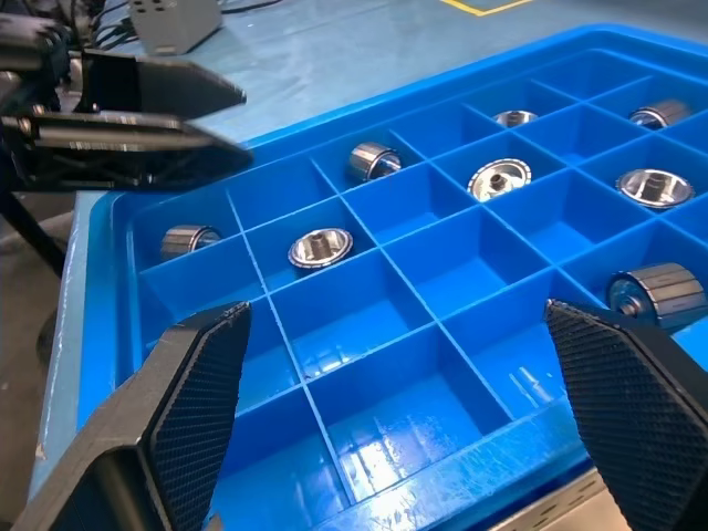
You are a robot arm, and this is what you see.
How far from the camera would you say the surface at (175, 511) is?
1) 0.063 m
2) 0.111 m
1
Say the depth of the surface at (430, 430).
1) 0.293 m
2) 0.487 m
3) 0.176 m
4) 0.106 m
3
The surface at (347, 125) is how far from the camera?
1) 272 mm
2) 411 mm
1
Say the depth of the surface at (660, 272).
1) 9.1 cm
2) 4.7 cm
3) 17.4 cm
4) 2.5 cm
3
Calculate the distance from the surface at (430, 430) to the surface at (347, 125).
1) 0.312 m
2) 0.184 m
2
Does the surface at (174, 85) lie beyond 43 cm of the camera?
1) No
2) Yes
1
